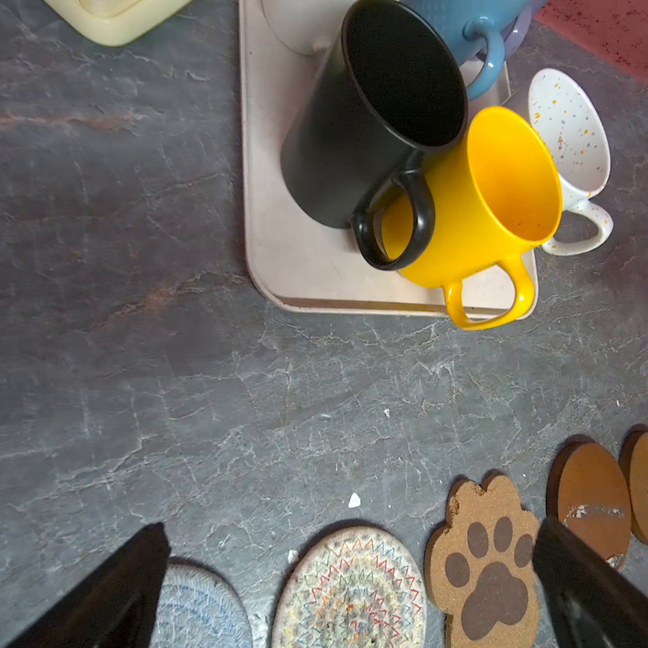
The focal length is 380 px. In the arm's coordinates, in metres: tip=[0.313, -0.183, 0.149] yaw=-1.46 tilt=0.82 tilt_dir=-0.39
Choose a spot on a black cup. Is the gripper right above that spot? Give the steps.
Black cup: at (397, 56)
Going straight down, the gripper lands at: (235, 476)
Error right in the image: about 0.064 m
Error up in the image: about 0.228 m
Image right, in the arm's axes = (cos(yaw), sin(yaw)) = (cos(-1.46), sin(-1.46)) = (0.111, -0.994)
Image up, in the arm's axes = (-sin(yaw), cos(yaw)) = (0.994, 0.111)
Move = error right * image right + error up * image up = 0.064 * (0.111, -0.994) + 0.228 * (0.994, 0.111) = (0.234, -0.038) m
Target = tip + move = (0.313, -0.183) + (0.234, -0.038) = (0.547, -0.221) m
Distance to move = sqrt(0.234^2 + (-0.038)^2) = 0.237 m
Lined up (within 0.02 m)? 0.237 >= 0.02, so no
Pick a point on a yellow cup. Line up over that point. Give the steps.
Yellow cup: at (493, 181)
Going straight down, the gripper lands at: (235, 476)
Error right in the image: about 0.152 m
Error up in the image: about 0.183 m
Image right, in the arm's axes = (cos(yaw), sin(yaw)) = (cos(-1.46), sin(-1.46)) = (0.111, -0.994)
Image up, in the arm's axes = (-sin(yaw), cos(yaw)) = (0.994, 0.111)
Move = error right * image right + error up * image up = 0.152 * (0.111, -0.994) + 0.183 * (0.994, 0.111) = (0.199, -0.131) m
Target = tip + move = (0.313, -0.183) + (0.199, -0.131) = (0.512, -0.314) m
Distance to move = sqrt(0.199^2 + (-0.131)^2) = 0.238 m
Lined up before the move (within 0.02 m)? 0.238 >= 0.02, so no
